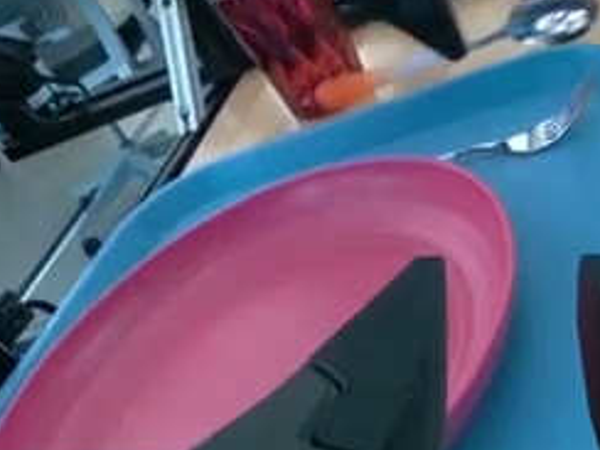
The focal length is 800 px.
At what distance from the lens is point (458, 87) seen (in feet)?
1.631

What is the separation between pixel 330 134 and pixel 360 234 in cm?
12.7

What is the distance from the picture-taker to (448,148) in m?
0.479

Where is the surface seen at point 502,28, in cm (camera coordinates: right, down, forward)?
(15.5, -15.0, 58.3)

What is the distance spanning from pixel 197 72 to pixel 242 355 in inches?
16.86

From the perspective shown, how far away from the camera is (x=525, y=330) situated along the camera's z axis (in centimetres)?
33.1

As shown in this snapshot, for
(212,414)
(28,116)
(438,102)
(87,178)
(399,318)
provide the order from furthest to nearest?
(87,178), (28,116), (438,102), (212,414), (399,318)

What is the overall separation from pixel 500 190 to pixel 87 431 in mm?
232

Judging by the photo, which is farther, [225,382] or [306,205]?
[306,205]

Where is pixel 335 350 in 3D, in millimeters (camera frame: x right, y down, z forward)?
(4, 12, 78)

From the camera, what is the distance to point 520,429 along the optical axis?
29.4 centimetres

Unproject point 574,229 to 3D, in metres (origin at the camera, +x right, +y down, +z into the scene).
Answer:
(0.129, 0.003, 0.361)

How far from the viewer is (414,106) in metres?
0.512

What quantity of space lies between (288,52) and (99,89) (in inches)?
13.39

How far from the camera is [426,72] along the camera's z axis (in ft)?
1.938

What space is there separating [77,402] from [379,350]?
0.361 metres

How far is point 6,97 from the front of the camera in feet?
2.918

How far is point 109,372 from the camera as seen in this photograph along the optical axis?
0.426 meters

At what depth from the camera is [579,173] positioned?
15.47 inches

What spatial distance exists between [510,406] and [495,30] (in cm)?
36.6

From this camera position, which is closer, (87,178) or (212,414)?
(212,414)

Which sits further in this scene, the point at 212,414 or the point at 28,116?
the point at 28,116

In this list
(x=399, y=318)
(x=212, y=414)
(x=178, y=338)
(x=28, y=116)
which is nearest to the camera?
(x=399, y=318)
